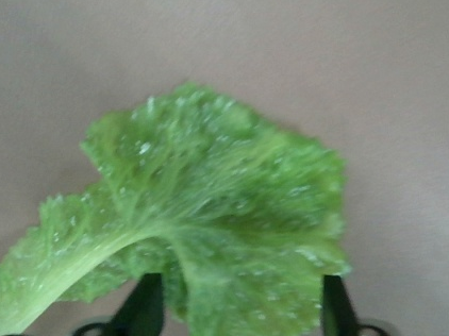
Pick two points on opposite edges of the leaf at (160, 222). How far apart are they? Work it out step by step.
Actual span ≈ 14.3 cm
Edges: (42, 204), (343, 252)
Span in the image = √((343 − 42)² + (252 − 204)²) = 305 px
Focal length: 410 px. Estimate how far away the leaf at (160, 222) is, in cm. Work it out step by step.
Distance from the camera = focal length × actual span ÷ span in the image = 410 × 14.3 ÷ 305 = 19.2 cm
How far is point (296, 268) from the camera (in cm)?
18.5
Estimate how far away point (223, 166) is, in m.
0.19
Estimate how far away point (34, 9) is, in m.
0.18
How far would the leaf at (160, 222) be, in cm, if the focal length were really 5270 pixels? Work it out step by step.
Distance from the camera = focal length × actual span ÷ span in the image = 5270 × 14.3 ÷ 305 = 247.1 cm
